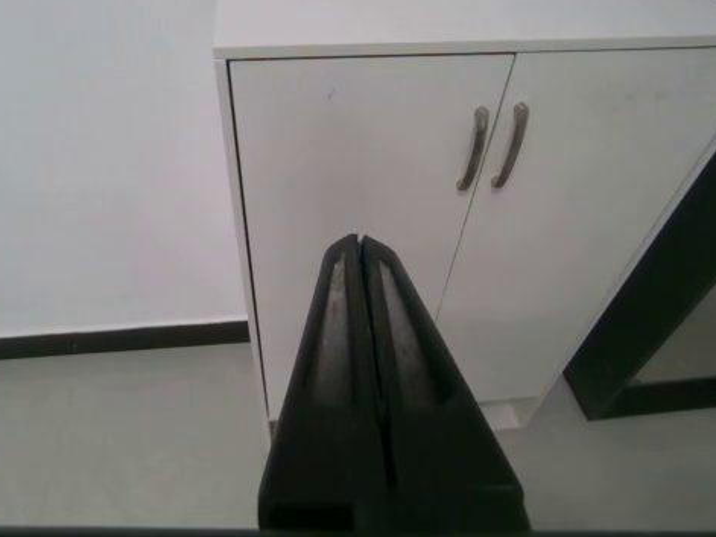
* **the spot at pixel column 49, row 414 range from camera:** 40.6 inches
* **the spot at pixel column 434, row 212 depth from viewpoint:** 23.7 inches
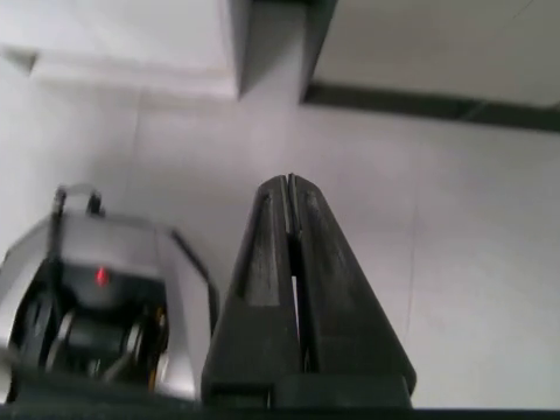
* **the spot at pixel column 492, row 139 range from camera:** 43.6 inches
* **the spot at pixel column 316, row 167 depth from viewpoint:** 41.9 inches
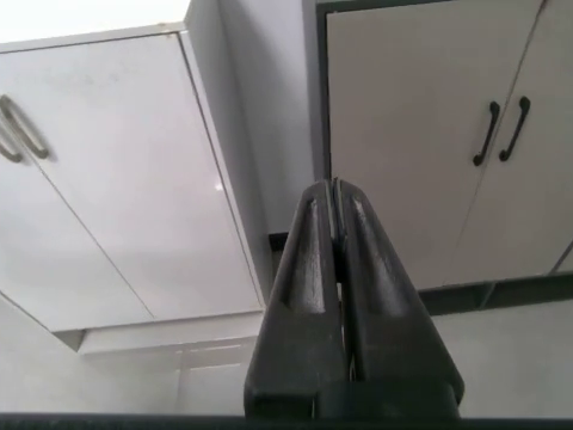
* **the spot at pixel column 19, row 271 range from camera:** 32.7 inches
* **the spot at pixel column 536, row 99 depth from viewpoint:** 25.3 inches
